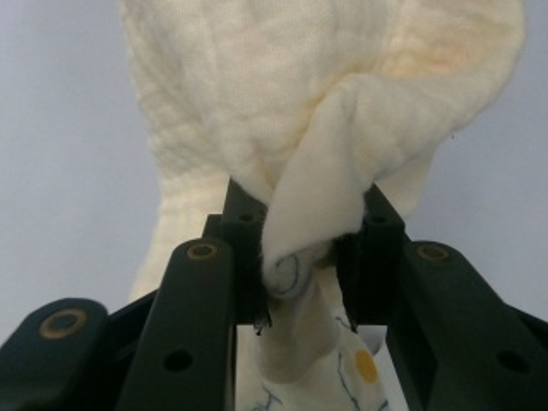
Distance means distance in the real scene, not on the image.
Euclidean the spot at 2,71–the spot at 81,221 - 71 millimetres.
Euclidean the spot at 122,132–the spot at 530,286 - 185 millimetres.
Euclidean the spot at 103,115–the spot at 494,225 - 171 millimetres.
